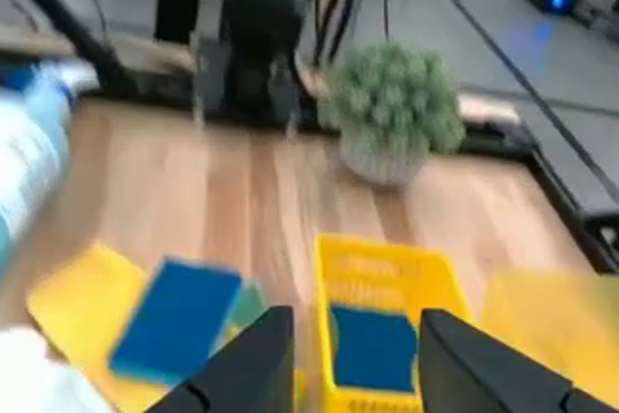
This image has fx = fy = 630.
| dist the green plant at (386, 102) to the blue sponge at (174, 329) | 30.4 centimetres |
